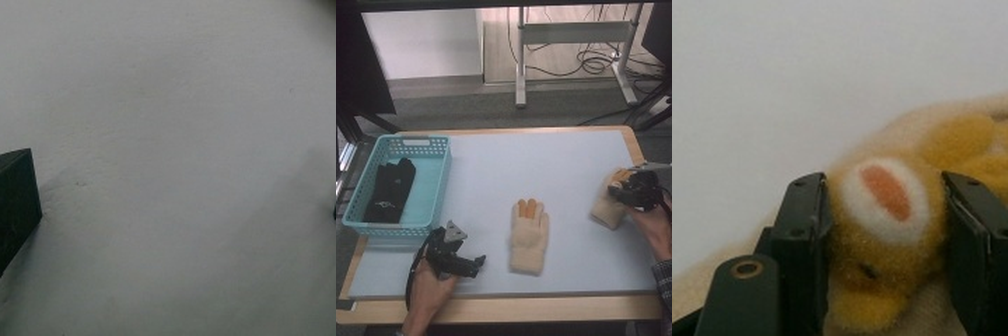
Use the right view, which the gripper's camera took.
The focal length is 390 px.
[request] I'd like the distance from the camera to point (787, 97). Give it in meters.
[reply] Somewhere near 0.210 meters.
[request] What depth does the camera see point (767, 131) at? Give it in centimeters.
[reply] Around 19.9 centimeters.
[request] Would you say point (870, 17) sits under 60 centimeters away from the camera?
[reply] Yes.
